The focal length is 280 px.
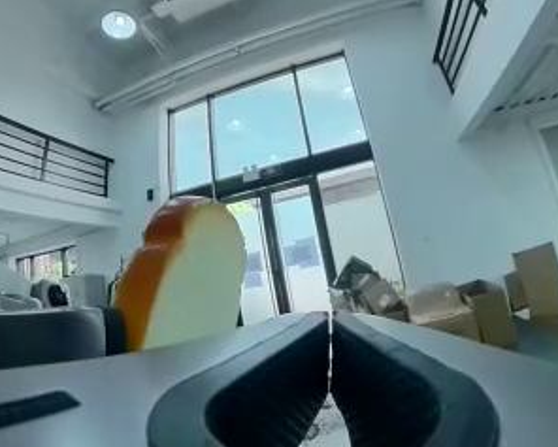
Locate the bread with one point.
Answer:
(178, 270)

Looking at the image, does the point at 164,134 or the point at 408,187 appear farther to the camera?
the point at 164,134

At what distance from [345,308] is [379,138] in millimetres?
2265

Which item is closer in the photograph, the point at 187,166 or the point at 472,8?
the point at 472,8

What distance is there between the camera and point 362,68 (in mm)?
3747

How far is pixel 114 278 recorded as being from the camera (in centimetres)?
488.8

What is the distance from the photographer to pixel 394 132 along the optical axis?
3520 millimetres

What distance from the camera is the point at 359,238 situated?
3854mm

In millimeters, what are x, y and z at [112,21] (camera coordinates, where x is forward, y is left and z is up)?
(3338, 2592, 2810)

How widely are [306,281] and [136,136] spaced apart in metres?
4.012

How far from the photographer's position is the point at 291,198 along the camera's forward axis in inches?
167.32

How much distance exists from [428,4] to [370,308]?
427.8 cm

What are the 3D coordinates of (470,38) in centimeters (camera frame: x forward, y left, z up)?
(216.9, -199.2, 192.1)

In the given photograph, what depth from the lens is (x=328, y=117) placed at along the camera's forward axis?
13.412 feet

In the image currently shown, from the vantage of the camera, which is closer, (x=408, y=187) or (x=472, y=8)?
(x=472, y=8)

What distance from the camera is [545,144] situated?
277.9cm

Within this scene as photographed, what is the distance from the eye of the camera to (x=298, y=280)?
4.121 meters

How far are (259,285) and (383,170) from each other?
2.452 meters
